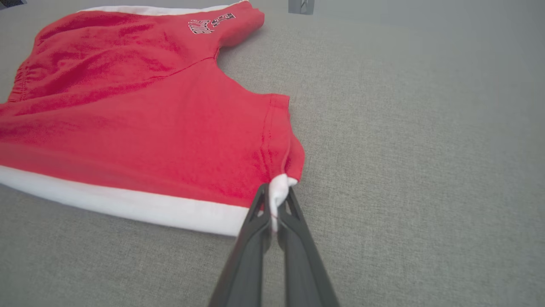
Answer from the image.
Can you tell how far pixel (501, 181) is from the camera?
17.2 centimetres
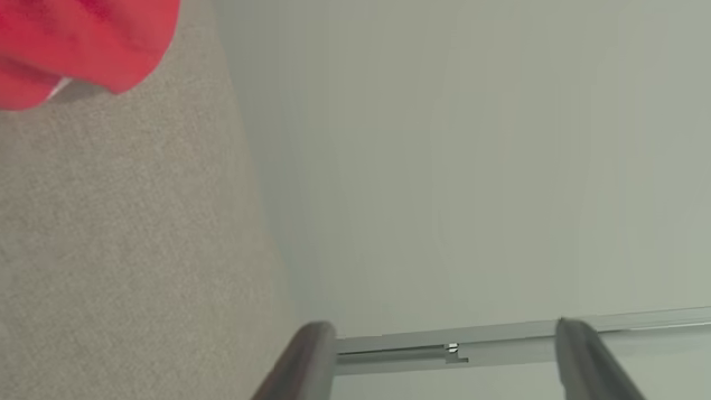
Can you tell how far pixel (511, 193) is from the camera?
69.0 centimetres
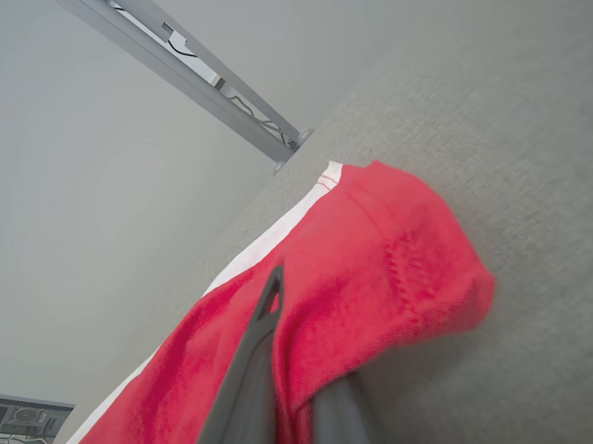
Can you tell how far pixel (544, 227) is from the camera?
9.6 centimetres
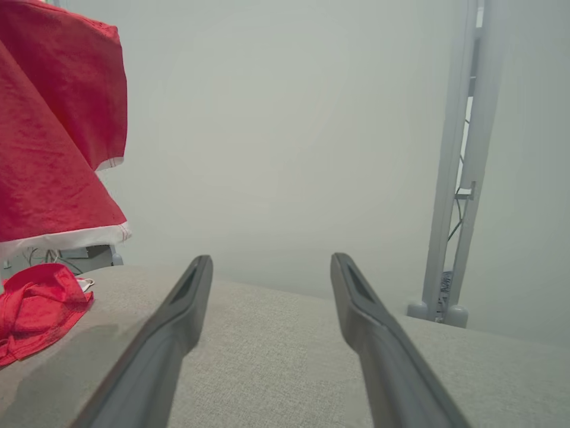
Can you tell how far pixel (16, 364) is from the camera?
29.3 centimetres
